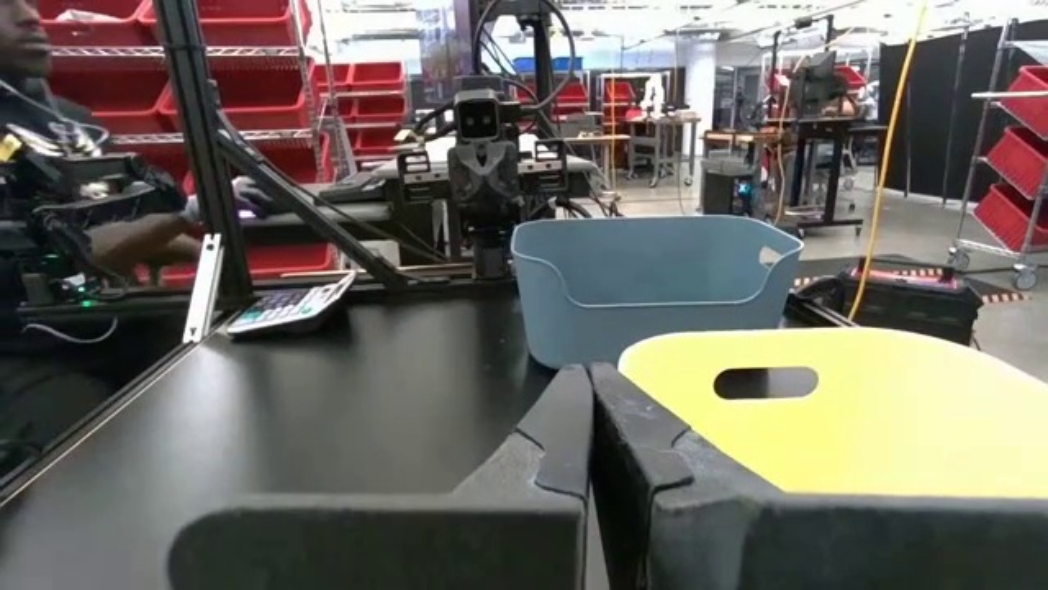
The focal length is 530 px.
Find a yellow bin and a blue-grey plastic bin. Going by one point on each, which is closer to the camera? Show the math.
Yellow bin: at (919, 423), depth: about 31.0 cm
Blue-grey plastic bin: at (624, 279), depth: about 68.0 cm
Comparison: 31.0 < 68.0
Closer to the camera: yellow bin
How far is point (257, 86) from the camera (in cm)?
246.0
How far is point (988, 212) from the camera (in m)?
2.974
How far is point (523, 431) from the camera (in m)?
0.074
